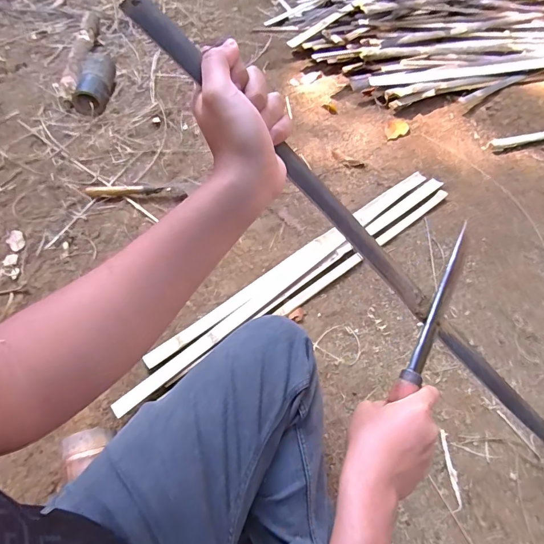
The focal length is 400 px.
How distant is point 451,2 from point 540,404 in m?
1.68

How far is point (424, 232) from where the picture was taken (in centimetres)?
104.5

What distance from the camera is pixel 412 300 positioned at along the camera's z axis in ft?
1.52

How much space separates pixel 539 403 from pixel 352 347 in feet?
1.23

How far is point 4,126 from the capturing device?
1.38 m

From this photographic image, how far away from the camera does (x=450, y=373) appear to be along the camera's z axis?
31.96 inches

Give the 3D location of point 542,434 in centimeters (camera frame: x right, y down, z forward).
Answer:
(44.3, 26.5, 63.9)

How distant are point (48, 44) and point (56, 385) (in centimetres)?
185.6

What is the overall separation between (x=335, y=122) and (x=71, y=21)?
134.5cm

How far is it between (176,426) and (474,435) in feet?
1.82

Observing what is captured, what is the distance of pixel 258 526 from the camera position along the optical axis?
0.54m

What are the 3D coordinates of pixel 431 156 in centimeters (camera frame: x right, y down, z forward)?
(49.4, -35.7, 125.1)

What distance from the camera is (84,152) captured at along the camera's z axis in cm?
132.7

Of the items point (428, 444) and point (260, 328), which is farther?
point (260, 328)

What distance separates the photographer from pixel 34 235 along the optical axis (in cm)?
108.1

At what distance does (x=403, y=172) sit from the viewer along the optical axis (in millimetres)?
1207

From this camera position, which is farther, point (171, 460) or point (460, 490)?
point (460, 490)

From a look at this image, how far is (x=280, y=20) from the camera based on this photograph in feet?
5.95

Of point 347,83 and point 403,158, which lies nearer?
point 403,158

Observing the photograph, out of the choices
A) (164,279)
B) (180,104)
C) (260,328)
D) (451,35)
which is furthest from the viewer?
(451,35)

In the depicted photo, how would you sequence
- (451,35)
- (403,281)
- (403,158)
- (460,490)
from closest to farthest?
(403,281), (460,490), (403,158), (451,35)

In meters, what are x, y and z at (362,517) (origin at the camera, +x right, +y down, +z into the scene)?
(0.076, 0.207, 0.331)

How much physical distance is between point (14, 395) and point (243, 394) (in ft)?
0.95
